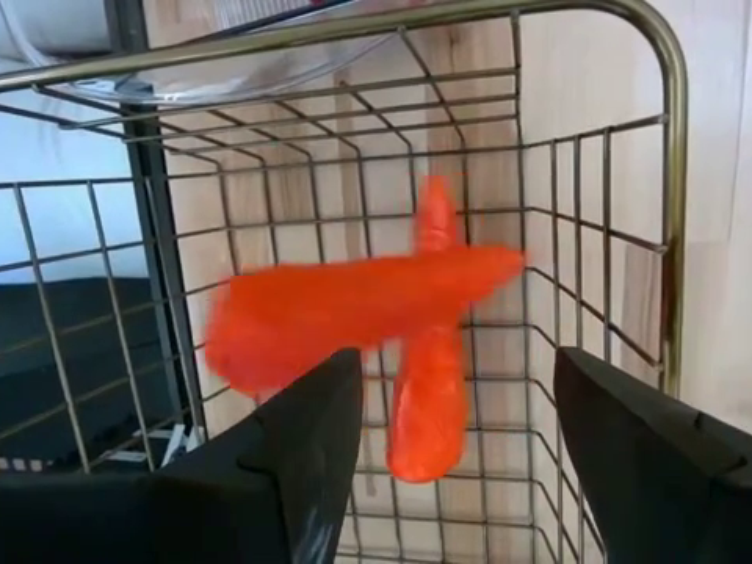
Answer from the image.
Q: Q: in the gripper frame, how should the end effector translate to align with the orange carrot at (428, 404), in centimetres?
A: Left by 0.5 cm and down by 6.8 cm
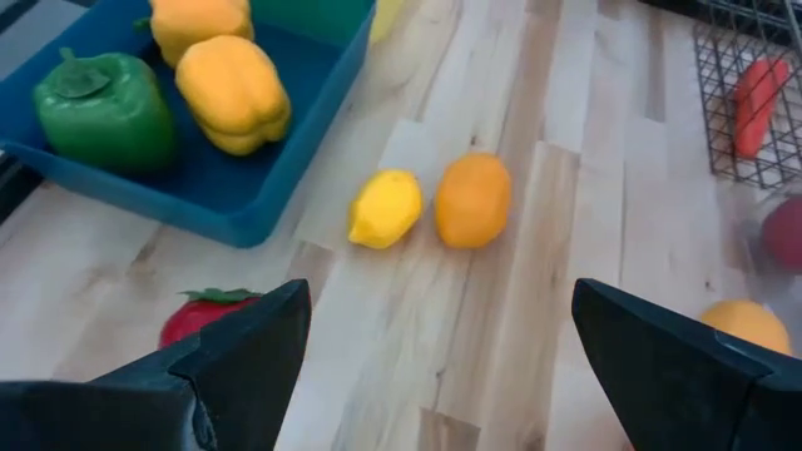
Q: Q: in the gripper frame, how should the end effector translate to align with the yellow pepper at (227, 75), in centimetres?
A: Left by 13.5 cm and up by 6.0 cm
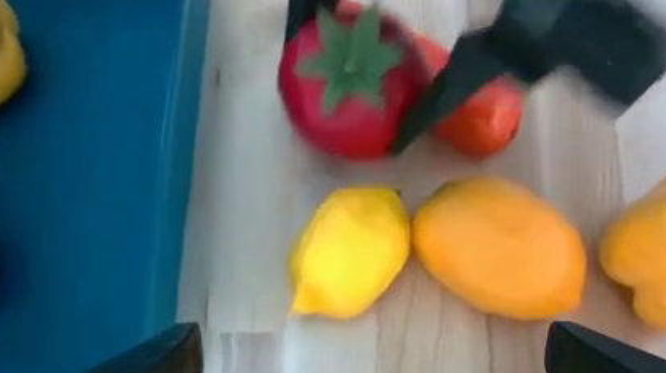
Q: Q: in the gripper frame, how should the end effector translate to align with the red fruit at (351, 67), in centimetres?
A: Left by 0.1 cm and up by 5.6 cm
